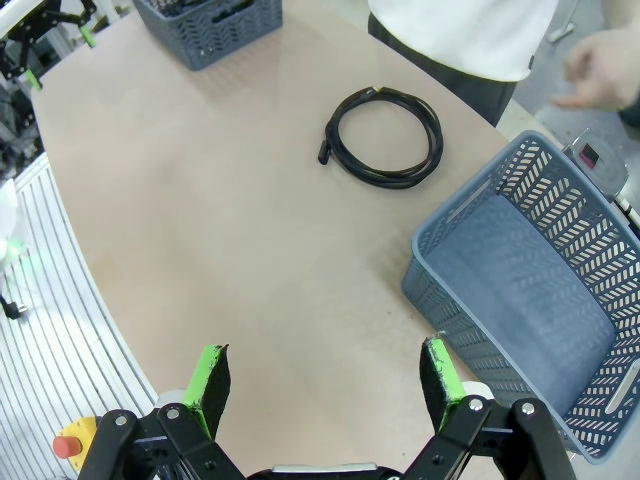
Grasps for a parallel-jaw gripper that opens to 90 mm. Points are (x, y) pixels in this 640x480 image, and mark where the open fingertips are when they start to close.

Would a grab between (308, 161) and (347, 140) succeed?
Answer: Yes

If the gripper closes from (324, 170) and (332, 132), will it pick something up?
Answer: No

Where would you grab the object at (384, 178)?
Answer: [[421, 143], [447, 150]]

